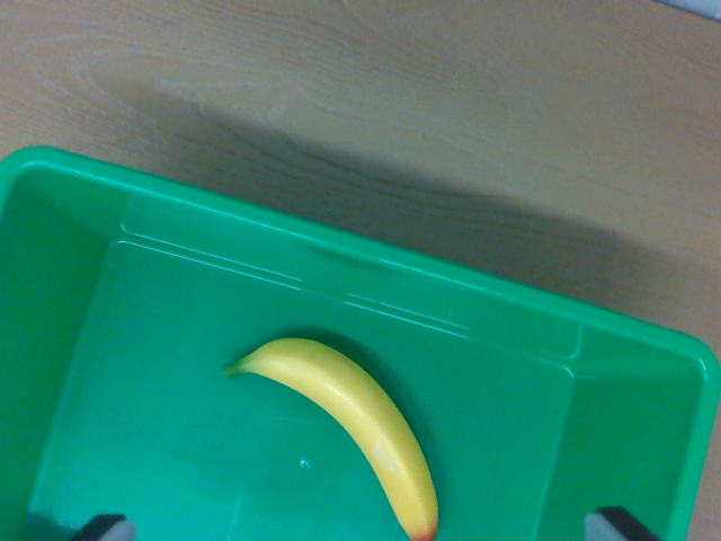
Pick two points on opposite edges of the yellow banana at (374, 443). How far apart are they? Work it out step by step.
Real span ≈ 15.2 cm
Endpoints: (264, 345), (435, 497)
Span in pixels = √((435 − 264)² + (497 − 345)²) = 229 px
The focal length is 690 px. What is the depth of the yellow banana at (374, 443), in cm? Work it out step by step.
Distance from the camera = focal length × real span / span in pixels = 690 × 15.2 / 229 = 45.8 cm
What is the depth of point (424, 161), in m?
0.505
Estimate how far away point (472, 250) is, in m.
0.505
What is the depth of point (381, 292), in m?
0.454
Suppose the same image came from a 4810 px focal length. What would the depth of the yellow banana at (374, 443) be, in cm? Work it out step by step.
Distance from the camera = focal length × real span / span in pixels = 4810 × 15.2 / 229 = 319.3 cm
